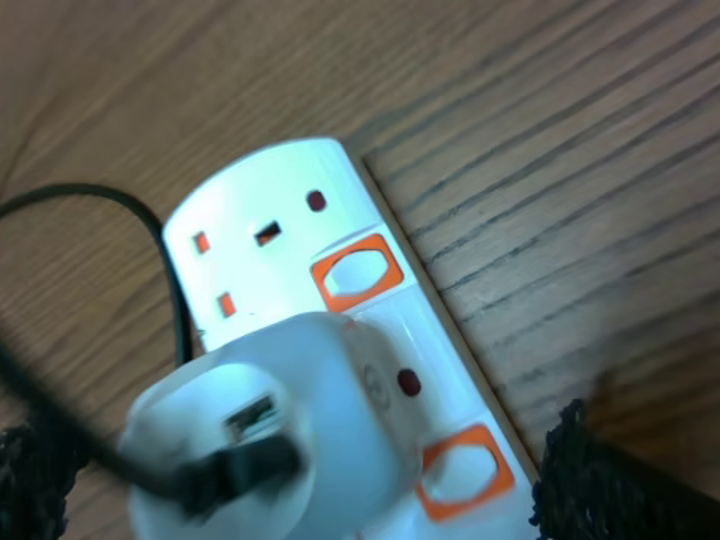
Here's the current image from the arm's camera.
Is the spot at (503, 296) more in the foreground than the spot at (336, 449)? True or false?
False
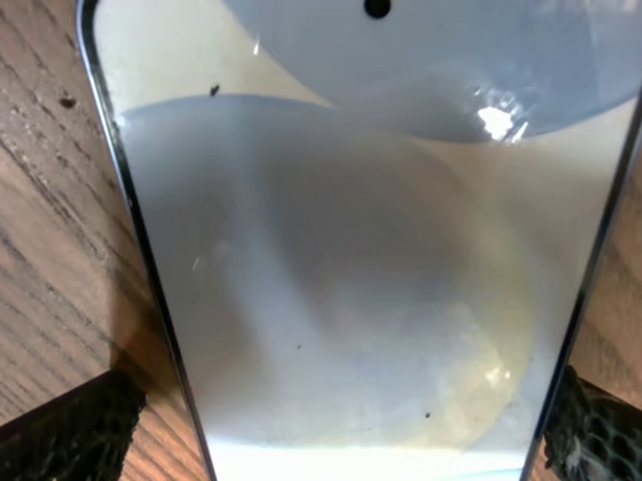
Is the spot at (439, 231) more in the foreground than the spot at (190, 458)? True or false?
True
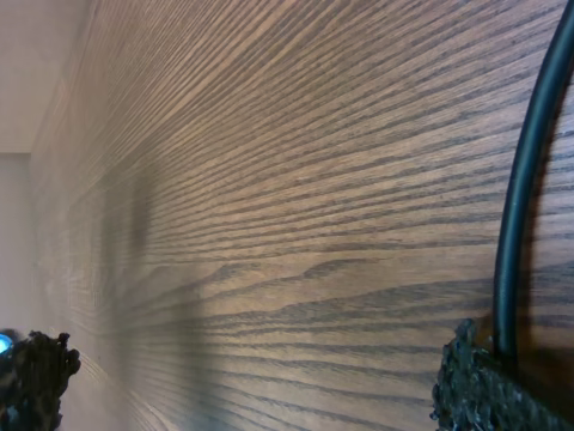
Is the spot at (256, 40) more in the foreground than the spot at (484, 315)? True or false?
False
